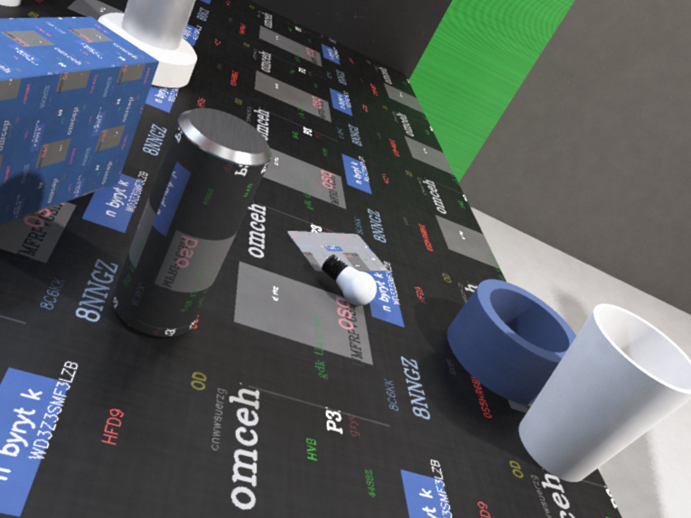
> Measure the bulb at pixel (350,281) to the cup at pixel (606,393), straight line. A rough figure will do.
20 cm
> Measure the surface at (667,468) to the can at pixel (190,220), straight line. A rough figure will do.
225 cm
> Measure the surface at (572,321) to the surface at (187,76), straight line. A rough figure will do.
237 cm
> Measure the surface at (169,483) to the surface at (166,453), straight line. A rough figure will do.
2 cm
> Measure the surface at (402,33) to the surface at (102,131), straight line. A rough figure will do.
89 cm
